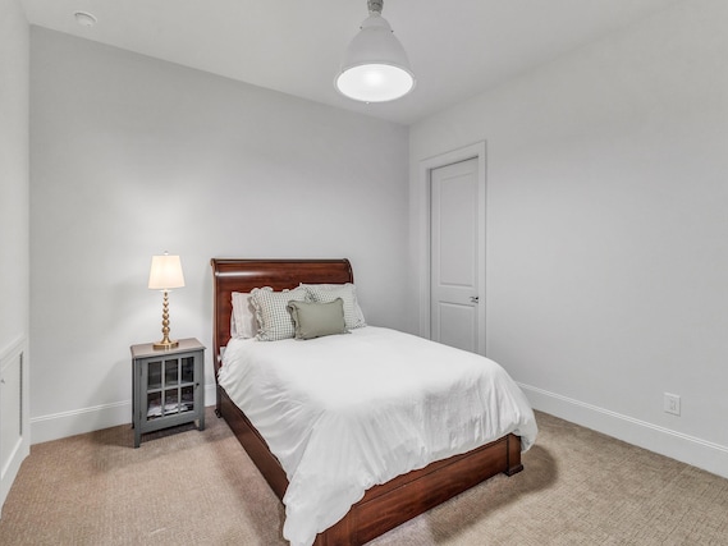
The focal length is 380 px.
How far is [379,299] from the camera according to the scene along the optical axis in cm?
429

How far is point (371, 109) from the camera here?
3.99m

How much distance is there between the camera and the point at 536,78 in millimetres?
3136

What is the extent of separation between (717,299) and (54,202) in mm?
4307

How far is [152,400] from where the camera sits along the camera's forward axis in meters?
2.65

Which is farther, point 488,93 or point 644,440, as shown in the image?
point 488,93

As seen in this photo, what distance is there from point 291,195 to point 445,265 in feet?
5.85

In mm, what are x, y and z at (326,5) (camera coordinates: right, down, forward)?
(-231, -1663, 2346)

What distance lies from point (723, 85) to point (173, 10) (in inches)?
133

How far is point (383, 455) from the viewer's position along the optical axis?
1.64 m

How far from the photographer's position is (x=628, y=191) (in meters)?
2.59

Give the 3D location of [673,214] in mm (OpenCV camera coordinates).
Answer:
(1954, -371, 2385)

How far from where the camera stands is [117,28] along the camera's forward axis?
8.56 ft

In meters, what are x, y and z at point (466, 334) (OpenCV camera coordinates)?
(1.05, 0.63, 3.86)

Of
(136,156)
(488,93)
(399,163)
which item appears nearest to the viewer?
(136,156)

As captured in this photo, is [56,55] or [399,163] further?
[399,163]

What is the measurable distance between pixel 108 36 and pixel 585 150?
358cm

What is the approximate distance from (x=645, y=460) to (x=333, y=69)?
360cm

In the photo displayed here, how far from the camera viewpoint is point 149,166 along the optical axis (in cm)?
295

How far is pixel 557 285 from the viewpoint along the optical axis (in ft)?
9.96

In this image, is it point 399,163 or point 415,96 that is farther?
point 399,163

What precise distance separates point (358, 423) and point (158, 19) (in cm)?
285

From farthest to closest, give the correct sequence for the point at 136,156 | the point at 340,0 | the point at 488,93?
the point at 488,93
the point at 136,156
the point at 340,0
